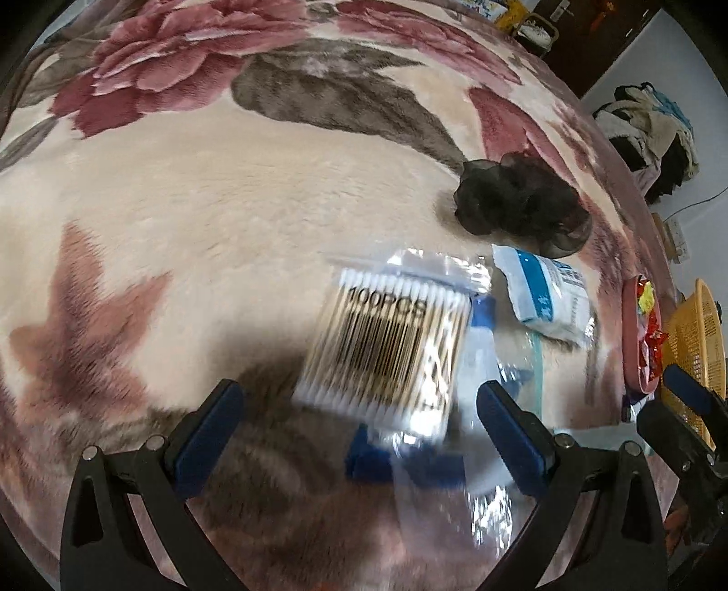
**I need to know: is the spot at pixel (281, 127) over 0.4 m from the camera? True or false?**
false

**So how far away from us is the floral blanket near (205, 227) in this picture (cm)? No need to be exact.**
14

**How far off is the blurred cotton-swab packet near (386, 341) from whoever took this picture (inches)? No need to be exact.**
5

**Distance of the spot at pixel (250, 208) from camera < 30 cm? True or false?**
true

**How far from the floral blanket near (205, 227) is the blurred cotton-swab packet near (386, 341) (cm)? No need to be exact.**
12

